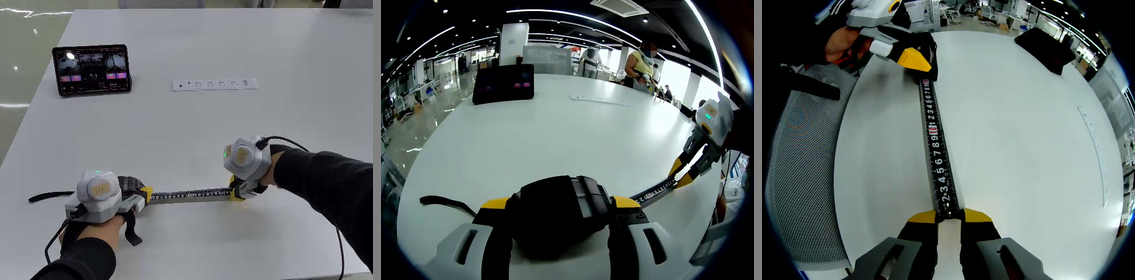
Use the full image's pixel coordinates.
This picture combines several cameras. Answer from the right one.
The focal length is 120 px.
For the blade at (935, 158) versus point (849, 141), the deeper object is point (849, 141).
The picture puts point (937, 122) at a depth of fourteen centimetres.
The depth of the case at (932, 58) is sixteen centimetres.
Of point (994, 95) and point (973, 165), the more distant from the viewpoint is point (994, 95).
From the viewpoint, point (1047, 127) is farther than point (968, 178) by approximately two centimetres.
